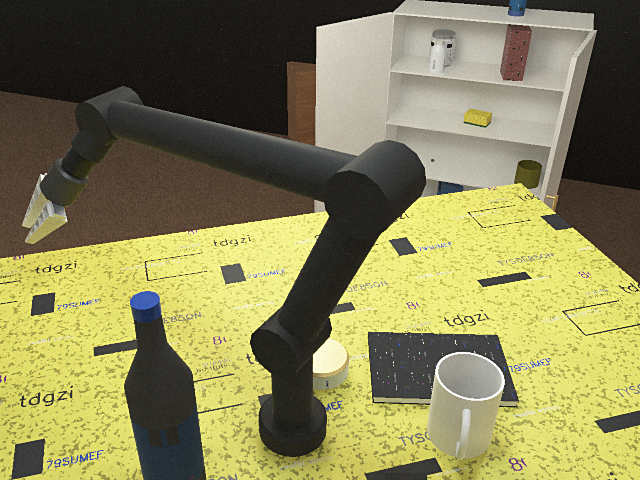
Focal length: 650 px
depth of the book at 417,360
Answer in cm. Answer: 99.7 centimetres.
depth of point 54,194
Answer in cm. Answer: 99.0 centimetres.
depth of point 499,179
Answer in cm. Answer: 248.6 centimetres.
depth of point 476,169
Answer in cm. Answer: 255.3 centimetres.
